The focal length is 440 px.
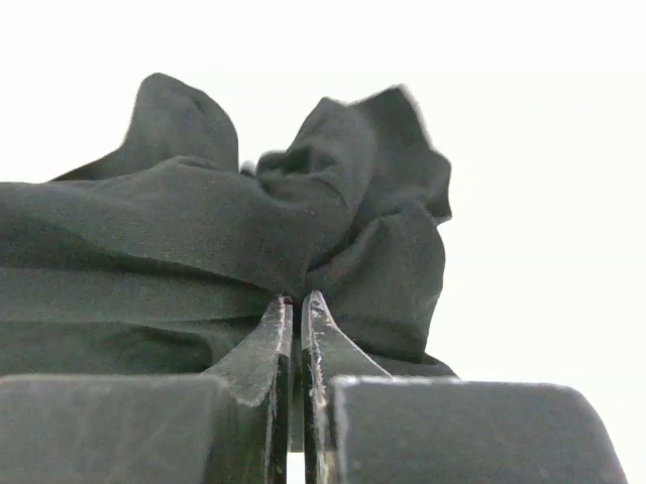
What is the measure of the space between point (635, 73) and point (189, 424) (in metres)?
0.38

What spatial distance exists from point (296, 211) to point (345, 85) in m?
0.17

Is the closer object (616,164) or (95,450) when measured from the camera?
(95,450)

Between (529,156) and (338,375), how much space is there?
0.28 metres

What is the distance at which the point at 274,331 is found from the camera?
4.08 inches

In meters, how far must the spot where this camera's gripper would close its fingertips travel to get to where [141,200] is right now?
0.08

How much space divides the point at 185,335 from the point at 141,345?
2.0cm

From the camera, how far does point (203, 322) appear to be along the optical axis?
17.5cm

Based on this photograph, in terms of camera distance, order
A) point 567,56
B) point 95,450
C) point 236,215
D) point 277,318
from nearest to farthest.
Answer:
1. point 95,450
2. point 277,318
3. point 236,215
4. point 567,56

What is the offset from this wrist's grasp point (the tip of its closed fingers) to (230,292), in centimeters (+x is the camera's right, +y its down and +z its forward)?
(-2.9, 0.1, 2.8)

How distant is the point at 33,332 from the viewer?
0.567 ft

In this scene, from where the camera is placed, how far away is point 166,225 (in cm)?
17.4

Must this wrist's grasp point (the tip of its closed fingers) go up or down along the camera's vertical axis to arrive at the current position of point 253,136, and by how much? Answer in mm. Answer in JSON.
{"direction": "up", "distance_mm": 94}

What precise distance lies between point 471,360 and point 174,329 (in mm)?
221

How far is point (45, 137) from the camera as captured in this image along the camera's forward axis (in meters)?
0.31

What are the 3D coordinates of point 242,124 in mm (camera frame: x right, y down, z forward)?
(-57, -84, 310)

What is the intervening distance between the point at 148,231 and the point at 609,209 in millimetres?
299

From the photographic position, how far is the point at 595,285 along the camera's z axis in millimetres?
311

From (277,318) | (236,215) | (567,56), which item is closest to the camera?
(277,318)

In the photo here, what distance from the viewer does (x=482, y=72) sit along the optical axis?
1.010 ft

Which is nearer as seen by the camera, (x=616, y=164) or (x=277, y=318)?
(x=277, y=318)

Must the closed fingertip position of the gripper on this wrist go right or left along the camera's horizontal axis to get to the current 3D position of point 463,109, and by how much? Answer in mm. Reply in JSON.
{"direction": "right", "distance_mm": 105}

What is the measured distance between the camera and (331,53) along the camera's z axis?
0.31 meters

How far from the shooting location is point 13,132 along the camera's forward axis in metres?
0.32

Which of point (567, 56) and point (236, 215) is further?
point (567, 56)

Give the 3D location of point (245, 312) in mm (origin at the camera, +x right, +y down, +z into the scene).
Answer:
(-32, 29, 177)

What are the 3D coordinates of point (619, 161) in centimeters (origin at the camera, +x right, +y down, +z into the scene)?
(20.2, -5.5, 30.8)
